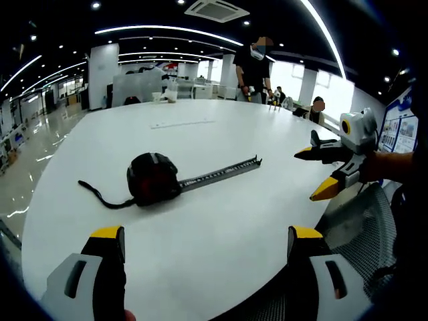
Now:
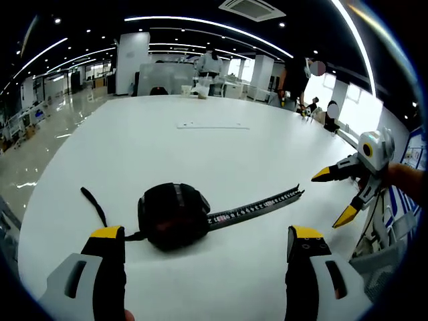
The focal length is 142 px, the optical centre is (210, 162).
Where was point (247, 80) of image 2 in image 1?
[216, 81]
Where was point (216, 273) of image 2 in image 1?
[190, 223]
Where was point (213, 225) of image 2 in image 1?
[184, 188]
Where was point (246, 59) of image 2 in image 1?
[214, 60]
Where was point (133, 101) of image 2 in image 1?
[109, 112]
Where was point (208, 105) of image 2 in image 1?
[177, 107]
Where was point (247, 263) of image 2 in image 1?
[216, 214]
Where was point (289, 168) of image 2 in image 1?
[251, 146]
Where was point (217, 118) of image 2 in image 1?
[185, 116]
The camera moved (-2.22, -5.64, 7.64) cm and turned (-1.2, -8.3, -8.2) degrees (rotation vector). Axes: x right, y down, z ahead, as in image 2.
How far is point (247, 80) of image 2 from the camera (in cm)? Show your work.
In image 1: (216, 81)
Lens distortion: too large to triangulate
Depth: about 551.0 cm
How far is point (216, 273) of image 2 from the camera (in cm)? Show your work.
In image 1: (190, 223)
Lens distortion: too large to triangulate
Depth: about 14.7 cm
